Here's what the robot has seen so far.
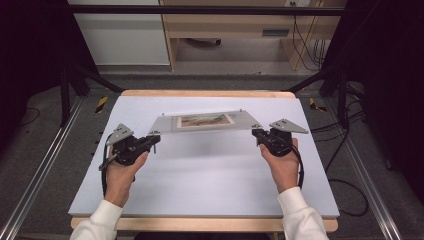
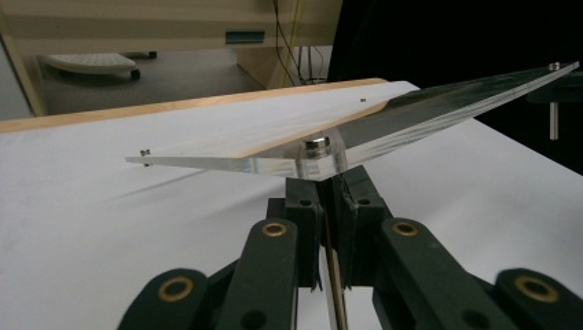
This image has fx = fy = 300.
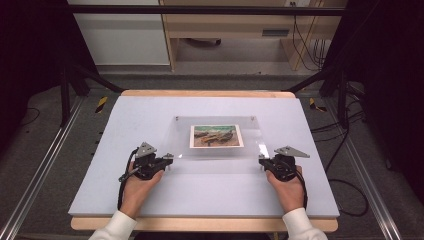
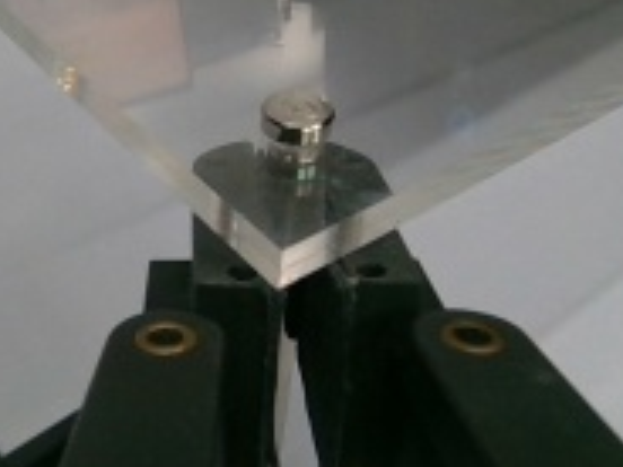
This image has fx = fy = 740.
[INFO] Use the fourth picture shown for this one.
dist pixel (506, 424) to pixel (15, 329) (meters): 0.095
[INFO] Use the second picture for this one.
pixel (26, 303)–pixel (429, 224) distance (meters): 0.341
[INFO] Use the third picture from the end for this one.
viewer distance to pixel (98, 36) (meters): 1.103
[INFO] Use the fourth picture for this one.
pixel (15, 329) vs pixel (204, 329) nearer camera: pixel (204, 329)
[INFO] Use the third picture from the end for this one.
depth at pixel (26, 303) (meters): 0.191
